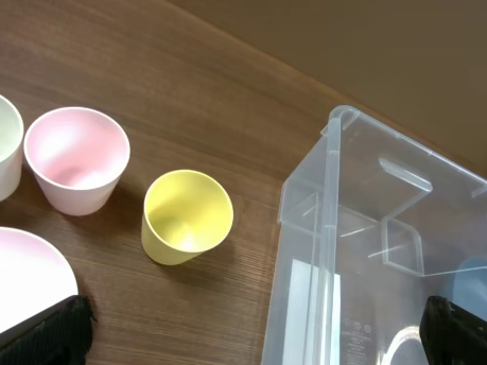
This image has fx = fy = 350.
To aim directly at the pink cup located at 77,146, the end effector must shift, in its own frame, down.
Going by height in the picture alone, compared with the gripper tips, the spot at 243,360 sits lower.
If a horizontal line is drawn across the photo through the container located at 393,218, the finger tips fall below it.
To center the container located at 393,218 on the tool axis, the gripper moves 7.6 inches right and 7.1 inches down.
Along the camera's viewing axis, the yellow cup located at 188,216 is 14.2 inches out.
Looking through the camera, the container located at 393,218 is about 19.4 inches away.
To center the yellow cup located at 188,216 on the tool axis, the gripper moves 2.9 inches left and 4.3 inches down.
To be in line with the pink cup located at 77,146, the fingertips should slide 6.7 inches left.
